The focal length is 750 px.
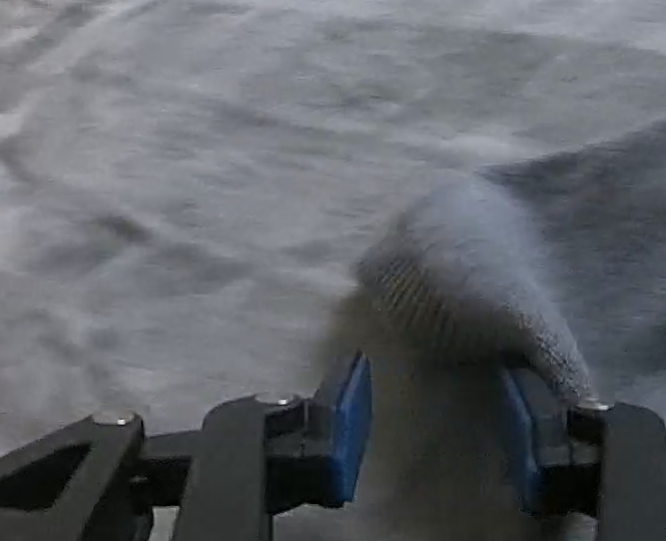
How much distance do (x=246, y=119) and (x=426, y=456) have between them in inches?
6.49

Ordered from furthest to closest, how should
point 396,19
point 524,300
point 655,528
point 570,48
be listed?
point 396,19
point 570,48
point 524,300
point 655,528

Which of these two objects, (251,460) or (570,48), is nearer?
(251,460)

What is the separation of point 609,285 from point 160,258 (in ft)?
0.50

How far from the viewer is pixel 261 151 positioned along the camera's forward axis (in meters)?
0.27

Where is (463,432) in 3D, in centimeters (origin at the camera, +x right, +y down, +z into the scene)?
(2.9, 3.7, 16.6)

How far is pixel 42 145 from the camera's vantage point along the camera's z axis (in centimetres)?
34.9

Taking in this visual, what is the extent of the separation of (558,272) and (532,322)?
0.03 metres

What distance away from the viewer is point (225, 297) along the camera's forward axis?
0.759 ft

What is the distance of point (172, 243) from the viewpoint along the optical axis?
0.26m

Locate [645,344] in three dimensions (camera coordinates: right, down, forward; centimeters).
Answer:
(7.1, 1.8, 15.9)

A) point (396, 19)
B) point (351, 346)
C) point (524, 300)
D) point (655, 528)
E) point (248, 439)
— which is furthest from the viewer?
point (396, 19)

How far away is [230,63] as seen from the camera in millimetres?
317

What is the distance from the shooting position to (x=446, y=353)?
16.3 cm

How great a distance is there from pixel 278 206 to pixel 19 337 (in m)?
0.11

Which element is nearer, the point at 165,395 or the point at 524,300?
the point at 524,300

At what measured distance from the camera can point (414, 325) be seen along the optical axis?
0.17 m

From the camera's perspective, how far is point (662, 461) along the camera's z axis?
0.260ft

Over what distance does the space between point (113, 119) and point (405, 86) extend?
0.15 metres

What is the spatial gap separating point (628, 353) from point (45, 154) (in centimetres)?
28.6

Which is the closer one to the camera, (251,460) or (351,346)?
(251,460)

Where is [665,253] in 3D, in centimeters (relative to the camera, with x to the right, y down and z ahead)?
(8.1, -0.3, 16.9)

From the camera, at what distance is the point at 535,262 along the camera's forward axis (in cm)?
18.5
